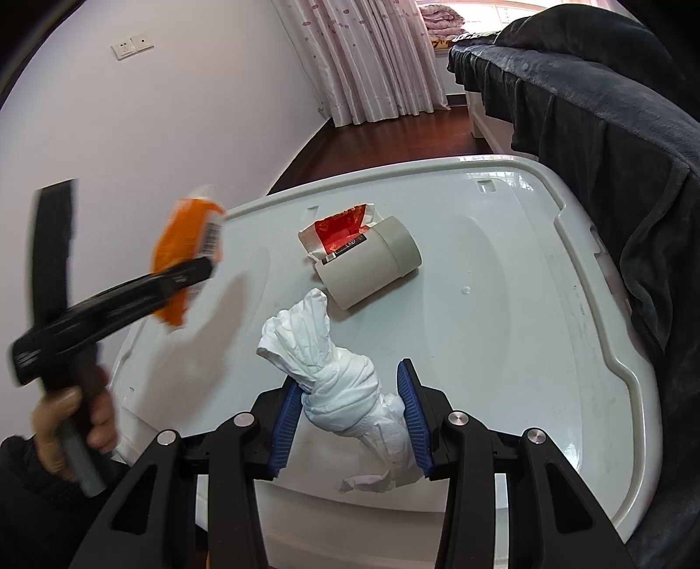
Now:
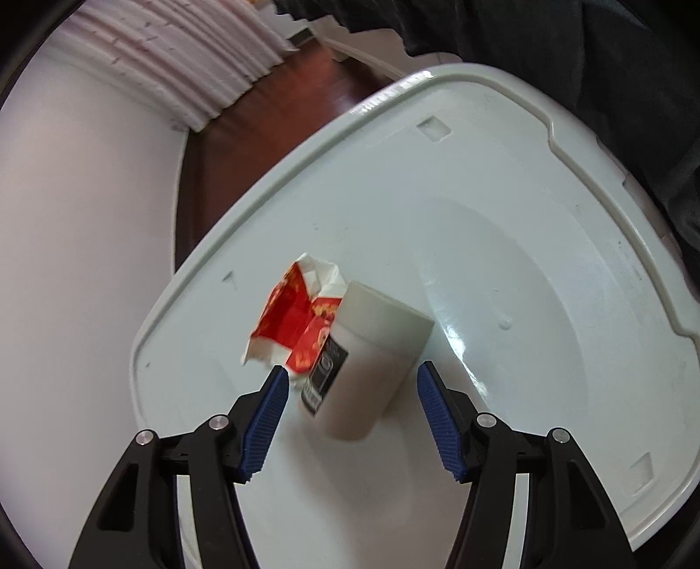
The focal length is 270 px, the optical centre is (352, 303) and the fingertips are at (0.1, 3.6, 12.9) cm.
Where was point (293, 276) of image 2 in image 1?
[358, 211]
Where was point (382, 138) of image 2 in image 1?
[453, 179]
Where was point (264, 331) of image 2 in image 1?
[320, 231]
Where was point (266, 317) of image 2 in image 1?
[327, 223]
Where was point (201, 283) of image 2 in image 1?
[289, 206]
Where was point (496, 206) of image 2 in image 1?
[494, 235]
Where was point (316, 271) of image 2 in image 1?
[373, 217]
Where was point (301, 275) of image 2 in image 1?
[363, 214]
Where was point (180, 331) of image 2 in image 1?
[252, 227]
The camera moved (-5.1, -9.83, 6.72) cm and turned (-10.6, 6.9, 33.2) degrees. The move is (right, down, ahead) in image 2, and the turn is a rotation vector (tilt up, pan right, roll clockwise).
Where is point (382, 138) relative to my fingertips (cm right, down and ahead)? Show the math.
Match in image 1: (453, 179)
Lens distortion: noticeable, but triangulation still works here
With the camera's turn undone = (453, 179) rotated by (10.6, -6.9, -33.2) degrees = (323, 87)
Parallax in x = 323 − 382 = -59 px
Pixels from centre = 323 − 352 = -29 px
Depth = (focal length × move right − pixels from centre × move ahead) ÷ parallax = (270 × (-5.1) − (-29) × 6.72) ÷ (-59) = (-1377 − (-194.88)) ÷ (-59) = -1182.12 ÷ (-59) = 20.0 cm
Right of the camera ≈ 2.6 cm
Down from the camera ≈ -14.2 cm
Offset = (right, down, depth) − fingertips = (2.6, -14.2, 20.0) − (0.1, 3.6, 12.9) = (2.5, -17.8, 7.1) cm
Is that point where the fingertips would close? no
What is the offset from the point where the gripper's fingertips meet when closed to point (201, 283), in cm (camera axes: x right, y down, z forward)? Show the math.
Match in image 1: (289, 206)
Lens distortion: noticeable, but triangulation still works here
With the camera's turn undone = (289, 206) rotated by (10.6, -6.9, -33.2) degrees = (185, 210)
Parallax in y = 210 − 283 = -73 px
Pixels from centre = 210 − 303 = -93 px
Depth = (focal length × move down − pixels from centre × move ahead) ÷ parallax = (270 × (-9.83) − (-93) × 6.72) ÷ (-73) = (-2654.1 − (-624.96)) ÷ (-73) = -2029.14 ÷ (-73) = 27.8 cm
Right of the camera ≈ -17.7 cm
Down from the camera ≈ -2.4 cm
Offset = (right, down, depth) − fingertips = (-17.7, -2.4, 27.8) − (0.1, 3.6, 12.9) = (-17.8, -6.0, 14.9) cm
Is that point where the fingertips would close? no
